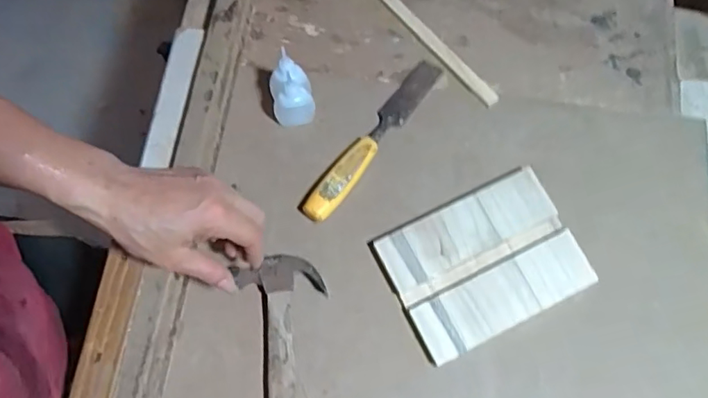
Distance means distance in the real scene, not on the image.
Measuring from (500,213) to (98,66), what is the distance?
1684 millimetres

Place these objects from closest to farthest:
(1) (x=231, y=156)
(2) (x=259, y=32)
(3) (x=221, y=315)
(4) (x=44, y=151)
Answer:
1. (4) (x=44, y=151)
2. (3) (x=221, y=315)
3. (1) (x=231, y=156)
4. (2) (x=259, y=32)

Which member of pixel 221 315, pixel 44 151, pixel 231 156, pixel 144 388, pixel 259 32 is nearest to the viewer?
pixel 44 151

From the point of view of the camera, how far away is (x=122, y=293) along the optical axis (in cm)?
51.8

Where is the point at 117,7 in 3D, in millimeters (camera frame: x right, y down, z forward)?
(-770, -623, 1777)

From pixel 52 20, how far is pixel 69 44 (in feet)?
0.34

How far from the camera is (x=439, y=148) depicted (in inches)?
24.65

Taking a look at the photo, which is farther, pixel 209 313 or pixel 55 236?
pixel 55 236

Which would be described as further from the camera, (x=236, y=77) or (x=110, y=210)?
(x=236, y=77)

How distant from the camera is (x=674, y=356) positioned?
55.5 cm

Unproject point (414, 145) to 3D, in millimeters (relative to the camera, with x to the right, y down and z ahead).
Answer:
(69, -61, 628)

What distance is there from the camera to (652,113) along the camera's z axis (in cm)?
65.2

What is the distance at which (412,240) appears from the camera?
0.58 metres

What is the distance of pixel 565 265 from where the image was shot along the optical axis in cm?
56.8

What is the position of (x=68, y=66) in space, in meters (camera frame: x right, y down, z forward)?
(-0.964, -0.446, 1.841)

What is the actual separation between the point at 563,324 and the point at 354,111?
1.071 feet

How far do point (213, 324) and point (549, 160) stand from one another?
0.41m

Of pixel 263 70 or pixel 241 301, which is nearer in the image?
pixel 241 301

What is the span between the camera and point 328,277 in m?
0.58

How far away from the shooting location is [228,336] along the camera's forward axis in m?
0.56

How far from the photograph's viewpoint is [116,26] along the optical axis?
1794mm

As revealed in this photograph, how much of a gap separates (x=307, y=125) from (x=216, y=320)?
0.24 metres

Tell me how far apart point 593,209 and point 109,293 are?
20.34 inches
